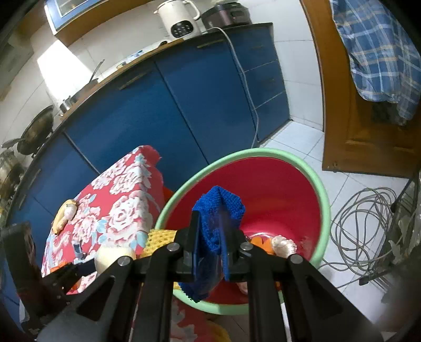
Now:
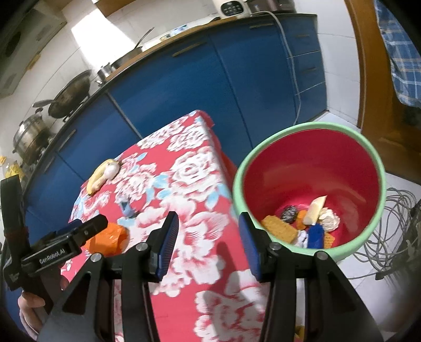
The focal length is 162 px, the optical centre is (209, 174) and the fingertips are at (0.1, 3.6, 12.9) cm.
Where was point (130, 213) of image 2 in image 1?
[80, 255]
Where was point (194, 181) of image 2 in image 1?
[122, 227]
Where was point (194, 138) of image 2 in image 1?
[129, 180]
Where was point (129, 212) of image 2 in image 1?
[80, 254]
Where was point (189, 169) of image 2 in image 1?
[120, 214]
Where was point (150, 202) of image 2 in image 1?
[93, 245]
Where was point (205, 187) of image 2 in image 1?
[129, 235]
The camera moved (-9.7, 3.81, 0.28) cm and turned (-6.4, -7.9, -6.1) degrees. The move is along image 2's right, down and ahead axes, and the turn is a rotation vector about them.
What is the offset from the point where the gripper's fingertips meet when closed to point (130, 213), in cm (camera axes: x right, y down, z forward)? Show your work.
Match in image 1: (80, 255)
Lens distortion: too large to triangulate
Depth ≈ 25.5 cm
Right of the camera ≈ -13.9 cm
Down from the camera ≈ 6.9 cm
Offset = (right, down, depth) - fingertips = (-13.9, 6.9, 25.5) - (0.1, 3.6, 12.9) = (-14.0, 3.3, 12.6) cm
Between the fingers? no
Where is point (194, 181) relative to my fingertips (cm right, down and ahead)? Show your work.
Match in image 1: (122, 227)
Lens distortion: too large to triangulate
Depth ≈ 26.1 cm
Right of the camera = (x - centre x) * depth / focal length = (194 - 209) * 26.1 / 162 = -2.4 cm
Down from the camera = (y - centre y) * depth / focal length = (181 - 174) * 26.1 / 162 = 1.1 cm
Offset = (right, down, depth) - fingertips = (-2.4, 1.1, 26.1) - (0.1, 3.6, 12.9) = (-2.5, -2.5, 13.2) cm
Between the fingers? no
